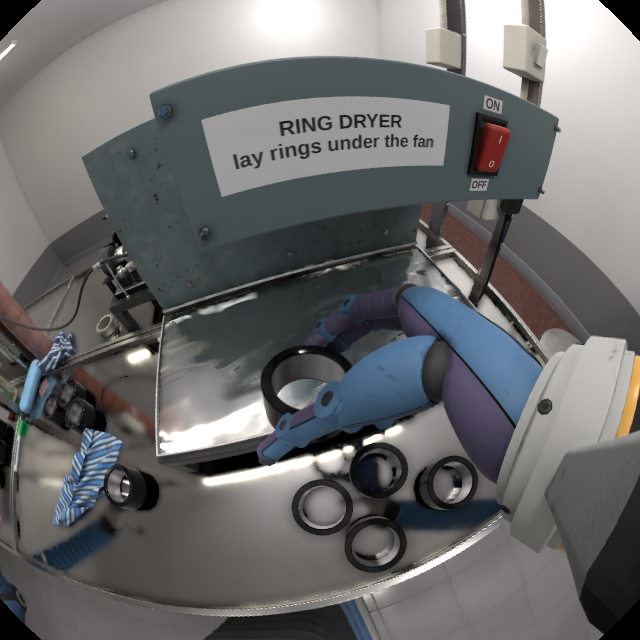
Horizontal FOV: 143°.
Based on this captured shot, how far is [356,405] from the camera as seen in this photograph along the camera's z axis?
3.90 inches

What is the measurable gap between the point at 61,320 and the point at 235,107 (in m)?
0.919

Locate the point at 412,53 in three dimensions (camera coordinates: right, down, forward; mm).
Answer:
(949, -2735, 1461)

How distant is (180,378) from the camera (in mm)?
301

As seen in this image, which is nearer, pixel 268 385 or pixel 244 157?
pixel 244 157

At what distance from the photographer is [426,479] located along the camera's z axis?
0.239 meters

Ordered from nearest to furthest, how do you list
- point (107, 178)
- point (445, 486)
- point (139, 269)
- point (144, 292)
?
point (107, 178) < point (445, 486) < point (139, 269) < point (144, 292)

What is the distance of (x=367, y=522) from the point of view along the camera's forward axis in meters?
0.212

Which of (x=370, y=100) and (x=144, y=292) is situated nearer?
(x=370, y=100)

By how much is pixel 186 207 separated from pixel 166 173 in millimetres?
206

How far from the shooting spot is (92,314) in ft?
1.699

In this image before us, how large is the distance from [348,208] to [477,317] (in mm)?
91

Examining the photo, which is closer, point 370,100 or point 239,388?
point 370,100

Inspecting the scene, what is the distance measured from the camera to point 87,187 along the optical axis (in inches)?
76.37

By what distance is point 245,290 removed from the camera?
40.4 cm

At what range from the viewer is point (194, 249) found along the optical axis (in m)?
0.317

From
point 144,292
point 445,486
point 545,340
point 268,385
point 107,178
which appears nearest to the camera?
point 268,385

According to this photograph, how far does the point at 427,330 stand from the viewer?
0.093 m

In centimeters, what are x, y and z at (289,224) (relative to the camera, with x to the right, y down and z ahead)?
(-1.7, -5.2, 13.2)

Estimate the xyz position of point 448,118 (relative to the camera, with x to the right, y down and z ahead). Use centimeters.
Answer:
(7.4, -11.6, 10.1)

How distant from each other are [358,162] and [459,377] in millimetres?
111

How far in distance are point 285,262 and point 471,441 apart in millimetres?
363

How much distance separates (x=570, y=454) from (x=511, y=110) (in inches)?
7.99
